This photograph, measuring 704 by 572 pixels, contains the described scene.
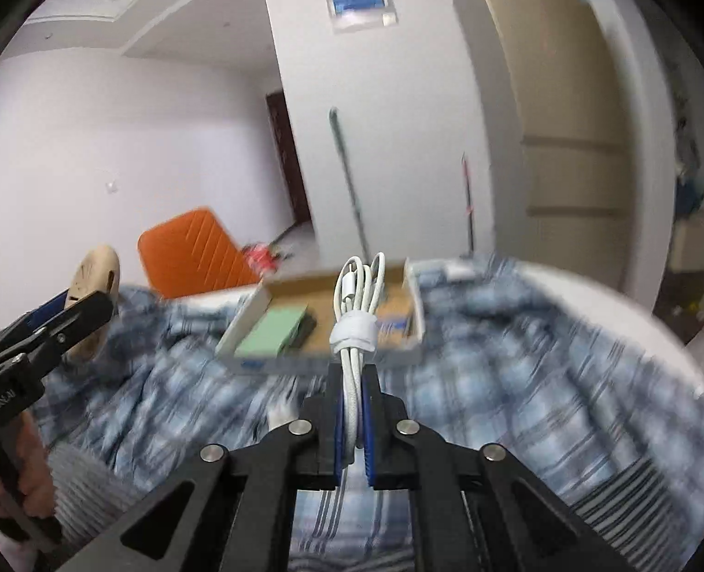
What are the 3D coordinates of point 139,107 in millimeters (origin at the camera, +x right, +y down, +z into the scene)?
(-1660, -1453, 1423)

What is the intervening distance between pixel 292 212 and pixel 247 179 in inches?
47.94

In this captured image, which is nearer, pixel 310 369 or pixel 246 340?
pixel 310 369

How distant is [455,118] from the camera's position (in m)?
1.13

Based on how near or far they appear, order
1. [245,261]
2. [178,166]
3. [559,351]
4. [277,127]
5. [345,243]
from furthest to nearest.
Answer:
[277,127], [178,166], [345,243], [245,261], [559,351]

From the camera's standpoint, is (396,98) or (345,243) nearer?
(396,98)

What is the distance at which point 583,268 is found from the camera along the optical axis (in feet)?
2.79

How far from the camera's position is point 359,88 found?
1.14 metres

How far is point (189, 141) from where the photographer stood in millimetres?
2089

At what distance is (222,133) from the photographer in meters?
2.59

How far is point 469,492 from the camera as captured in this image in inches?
2.32

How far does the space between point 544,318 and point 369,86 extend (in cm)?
133.4

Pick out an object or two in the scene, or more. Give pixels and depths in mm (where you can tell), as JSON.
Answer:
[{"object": "disc", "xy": [95, 286]}, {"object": "plaid cloth", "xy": [510, 383], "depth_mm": 238}, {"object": "shallow cardboard box", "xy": [247, 333]}, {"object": "bundled white cable", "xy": [355, 323]}]

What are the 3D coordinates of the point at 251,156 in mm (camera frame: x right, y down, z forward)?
(-1271, -1668, 3180)

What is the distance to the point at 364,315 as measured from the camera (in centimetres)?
13.5

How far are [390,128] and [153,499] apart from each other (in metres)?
1.45

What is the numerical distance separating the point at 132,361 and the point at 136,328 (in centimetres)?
5.4

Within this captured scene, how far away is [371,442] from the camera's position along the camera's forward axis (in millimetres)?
73
